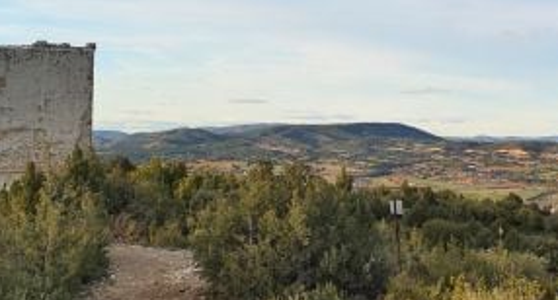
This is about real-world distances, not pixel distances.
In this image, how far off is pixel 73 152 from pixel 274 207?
35.2 ft

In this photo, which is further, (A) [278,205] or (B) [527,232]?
(B) [527,232]

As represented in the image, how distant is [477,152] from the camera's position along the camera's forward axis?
76.4 metres

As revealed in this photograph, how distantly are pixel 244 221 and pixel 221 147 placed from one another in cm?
6339

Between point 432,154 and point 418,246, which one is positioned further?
point 432,154

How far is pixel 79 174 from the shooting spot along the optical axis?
19.8 metres

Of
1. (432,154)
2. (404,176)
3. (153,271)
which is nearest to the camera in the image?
(153,271)

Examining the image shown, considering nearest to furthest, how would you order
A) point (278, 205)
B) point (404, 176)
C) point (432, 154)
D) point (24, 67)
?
point (278, 205)
point (24, 67)
point (404, 176)
point (432, 154)

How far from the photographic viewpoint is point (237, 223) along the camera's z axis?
11794 millimetres

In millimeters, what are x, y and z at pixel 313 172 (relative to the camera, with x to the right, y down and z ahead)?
(563, 365, 14052)

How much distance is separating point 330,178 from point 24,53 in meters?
10.5

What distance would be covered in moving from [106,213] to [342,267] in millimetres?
8842

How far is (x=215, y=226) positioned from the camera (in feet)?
38.7

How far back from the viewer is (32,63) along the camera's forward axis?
22.0 m

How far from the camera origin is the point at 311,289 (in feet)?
35.9

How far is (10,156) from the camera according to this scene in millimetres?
22197

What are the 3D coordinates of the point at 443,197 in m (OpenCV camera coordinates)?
(5.91, 1.72, 30.65)

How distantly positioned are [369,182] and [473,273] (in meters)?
28.3

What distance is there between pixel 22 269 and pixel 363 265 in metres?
4.26

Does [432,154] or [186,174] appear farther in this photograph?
[432,154]

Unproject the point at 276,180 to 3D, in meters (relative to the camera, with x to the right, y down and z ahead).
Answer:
(-0.03, 0.45, 12.92)

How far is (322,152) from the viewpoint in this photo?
74.8 metres

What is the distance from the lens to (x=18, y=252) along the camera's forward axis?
11.6 metres
